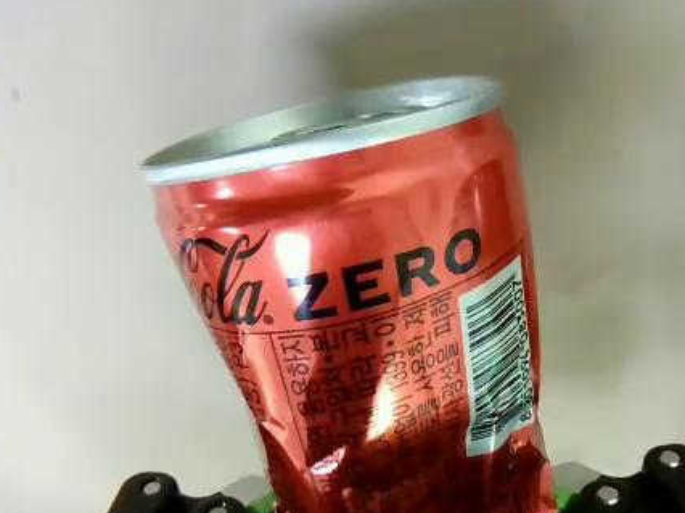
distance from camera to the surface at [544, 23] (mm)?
113
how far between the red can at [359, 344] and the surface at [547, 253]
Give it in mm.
74
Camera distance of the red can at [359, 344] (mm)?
80
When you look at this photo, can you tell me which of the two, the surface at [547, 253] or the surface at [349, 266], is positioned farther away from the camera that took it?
surface at [547, 253]
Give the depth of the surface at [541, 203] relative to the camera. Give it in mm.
131
